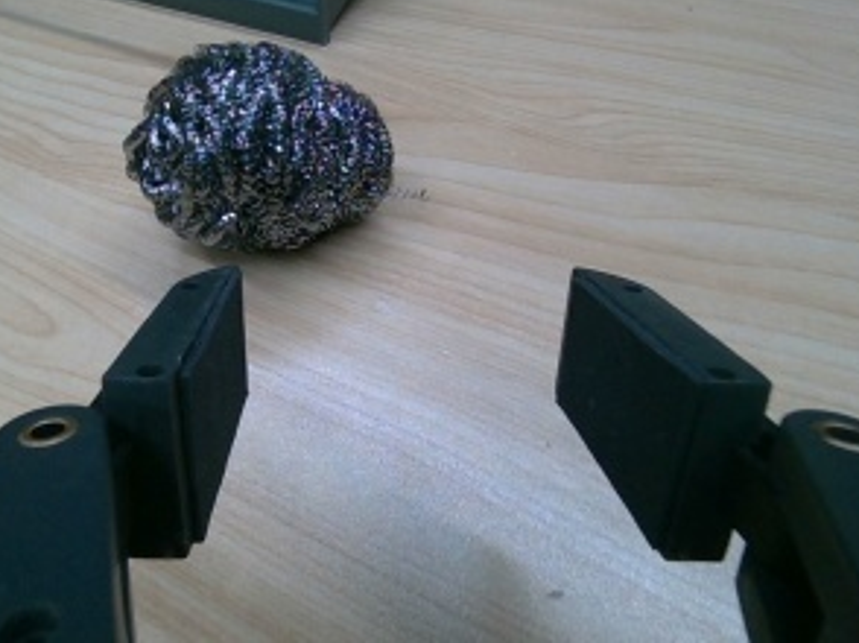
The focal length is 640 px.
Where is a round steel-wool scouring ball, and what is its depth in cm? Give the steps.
Location: (261, 144)
Edges: (127, 147), (390, 147)
Span in pixels = 390 − 127 = 263 px
Real span ≈ 6.9 cm
Distance = focal length × real span ÷ span in pixels = 640 × 6.9 ÷ 263 = 16.8 cm
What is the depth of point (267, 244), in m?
0.17
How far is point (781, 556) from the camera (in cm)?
6.5
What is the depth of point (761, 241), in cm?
17.9
